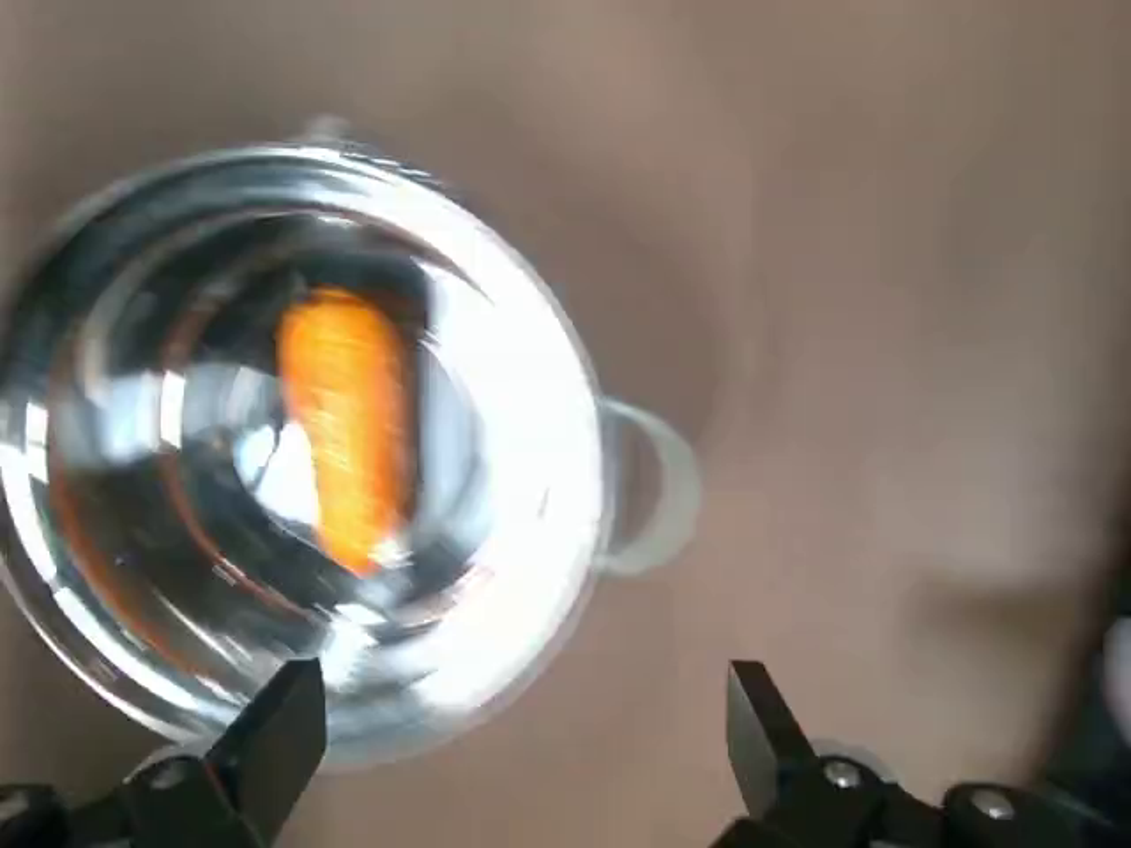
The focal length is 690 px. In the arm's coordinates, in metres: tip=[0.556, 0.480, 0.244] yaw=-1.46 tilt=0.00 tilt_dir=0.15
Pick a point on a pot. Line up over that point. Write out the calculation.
Pot: pixel (531, 460)
Spot straight below the gripper: (550, 509)
Error right in the image ≈ -0.010 m
Error up in the image ≈ 0.016 m
Image right, in the arm's axes = (cos(yaw), sin(yaw)) = (cos(-1.46), sin(-1.46)) = (0.111, -0.994)
Image up, in the arm's axes = (-sin(yaw), cos(yaw)) = (0.994, 0.111)
Move = error right × image right + error up × image up = -0.010 × (0.111, -0.994) + 0.016 × (0.994, 0.111) = (0.015, 0.012) m
Target = tip + move = (0.556, 0.480) + (0.015, 0.012) = (0.571, 0.492) m
Distance to move = √(0.015² + 0.012²) = 0.019 m
Lined up before moving (within 0.02 m)? 0.019 < 0.02, so yes
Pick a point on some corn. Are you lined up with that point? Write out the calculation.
Corn: pixel (347, 426)
Spot straight below the gripper: (550, 509)
Error right in the image ≈ -0.096 m
Error up in the image ≈ 0.036 m
Image right, in the arm's axes = (cos(yaw), sin(yaw)) = (cos(-1.46), sin(-1.46)) = (0.111, -0.994)
Image up, in the arm's axes = (-sin(yaw), cos(yaw)) = (0.994, 0.111)
Move = error right × image right + error up × image up = -0.096 × (0.111, -0.994) + 0.036 × (0.994, 0.111) = (0.025, 0.099) m
Target = tip + move = (0.556, 0.480) + (0.025, 0.099) = (0.581, 0.579) m
Distance to move = √(0.025² + 0.099²) = 0.102 m
Lined up (within 0.02 m)? 0.102 ≥ 0.02, so no
